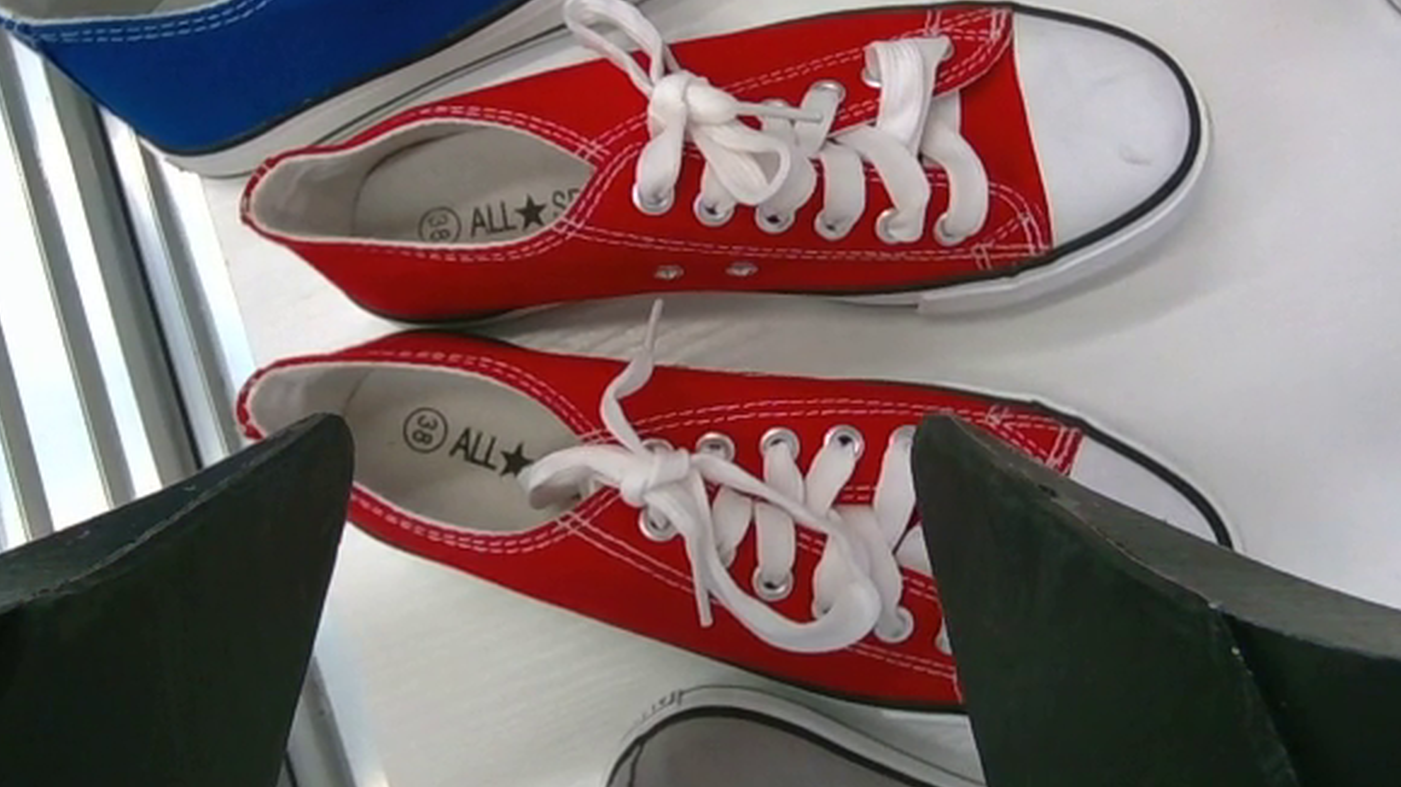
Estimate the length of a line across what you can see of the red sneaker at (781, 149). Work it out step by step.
Actual size ~ 23.8 cm
Endpoints: (267, 164), (1207, 138)
Size in pixels = sqrt((1207 - 267)**2 + (164 - 138)**2) = 940 px
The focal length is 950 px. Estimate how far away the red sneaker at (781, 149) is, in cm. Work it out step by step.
Depth = focal length * actual size / size in pixels = 950 * 23.8 / 940 = 24.1 cm
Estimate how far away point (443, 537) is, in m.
0.229
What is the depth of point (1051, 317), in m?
0.280
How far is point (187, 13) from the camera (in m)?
0.255
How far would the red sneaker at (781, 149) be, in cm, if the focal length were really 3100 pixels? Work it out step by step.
Depth = focal length * actual size / size in pixels = 3100 * 23.8 / 940 = 78.5 cm
